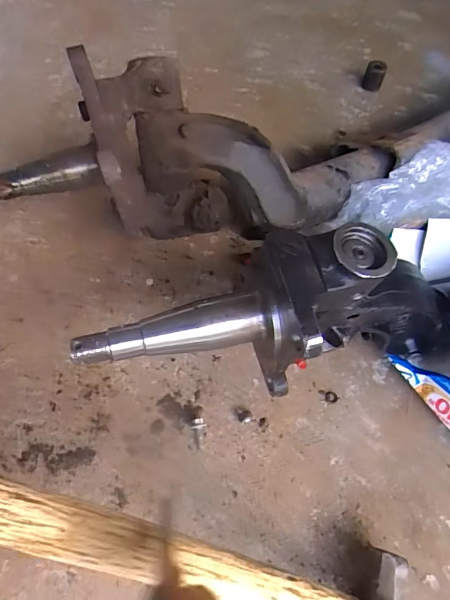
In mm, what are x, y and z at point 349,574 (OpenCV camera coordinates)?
(112, 247, 386)

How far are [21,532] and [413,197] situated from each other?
48.6cm

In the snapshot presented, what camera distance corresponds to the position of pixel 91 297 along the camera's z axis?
516 mm

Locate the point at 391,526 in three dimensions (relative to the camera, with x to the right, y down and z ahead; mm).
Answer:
(158, 215, 408)

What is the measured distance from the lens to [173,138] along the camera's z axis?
1.368 feet

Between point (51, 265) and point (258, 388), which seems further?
point (51, 265)

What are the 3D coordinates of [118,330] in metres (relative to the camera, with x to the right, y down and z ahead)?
(-0.076, 0.022, 0.308)

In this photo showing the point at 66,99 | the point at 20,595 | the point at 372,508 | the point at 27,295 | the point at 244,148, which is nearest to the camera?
the point at 20,595

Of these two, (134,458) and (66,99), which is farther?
(66,99)

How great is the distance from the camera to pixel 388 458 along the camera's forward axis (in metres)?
0.440

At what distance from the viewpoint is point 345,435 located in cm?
45.0

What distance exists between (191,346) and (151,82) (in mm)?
241

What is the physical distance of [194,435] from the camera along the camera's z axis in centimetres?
44.0

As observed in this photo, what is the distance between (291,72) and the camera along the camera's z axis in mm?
786

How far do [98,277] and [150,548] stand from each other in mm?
344

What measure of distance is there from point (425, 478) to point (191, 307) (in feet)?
1.012

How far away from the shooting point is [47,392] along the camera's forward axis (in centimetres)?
45.3

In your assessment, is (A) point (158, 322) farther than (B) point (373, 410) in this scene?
No

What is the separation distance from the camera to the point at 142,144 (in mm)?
415

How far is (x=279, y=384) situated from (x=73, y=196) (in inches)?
16.15

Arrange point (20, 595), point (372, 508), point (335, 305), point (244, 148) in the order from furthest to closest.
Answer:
point (244, 148) → point (372, 508) → point (20, 595) → point (335, 305)

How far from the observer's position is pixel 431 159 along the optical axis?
0.527 metres

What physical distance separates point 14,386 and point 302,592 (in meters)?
0.338
